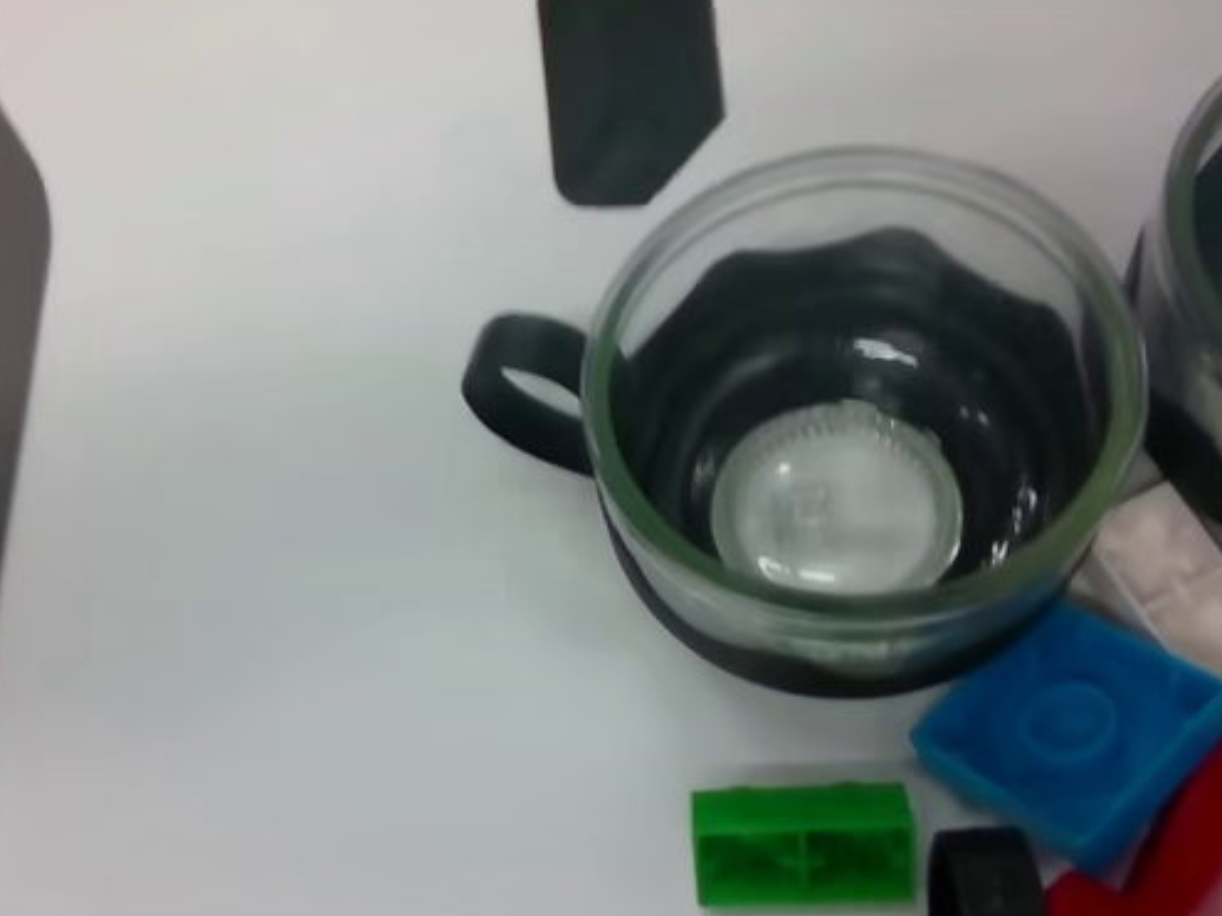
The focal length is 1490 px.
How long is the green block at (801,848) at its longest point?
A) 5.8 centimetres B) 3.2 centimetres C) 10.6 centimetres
B

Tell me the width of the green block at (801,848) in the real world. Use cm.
1.8 centimetres.

